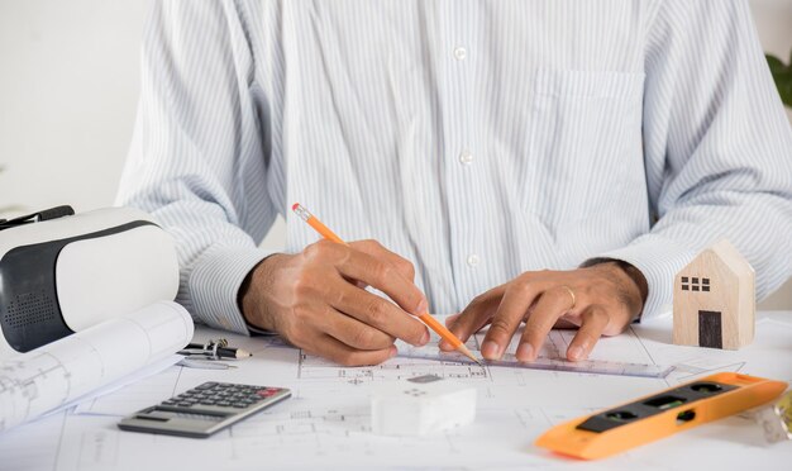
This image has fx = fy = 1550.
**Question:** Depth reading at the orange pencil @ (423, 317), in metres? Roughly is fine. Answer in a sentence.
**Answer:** As far as I can tell, the orange pencil @ (423, 317) is 1.3 m from the camera.

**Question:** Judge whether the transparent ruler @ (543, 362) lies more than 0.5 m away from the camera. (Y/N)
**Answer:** Y.

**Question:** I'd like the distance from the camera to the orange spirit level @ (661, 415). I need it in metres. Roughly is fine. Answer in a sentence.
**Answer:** The camera sees the orange spirit level @ (661, 415) at a depth of 1.1 m.

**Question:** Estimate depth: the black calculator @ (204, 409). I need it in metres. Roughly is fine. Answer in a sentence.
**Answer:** The black calculator @ (204, 409) appears at a camera distance of 1.1 m.

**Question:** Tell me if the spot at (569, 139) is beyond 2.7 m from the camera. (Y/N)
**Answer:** N.

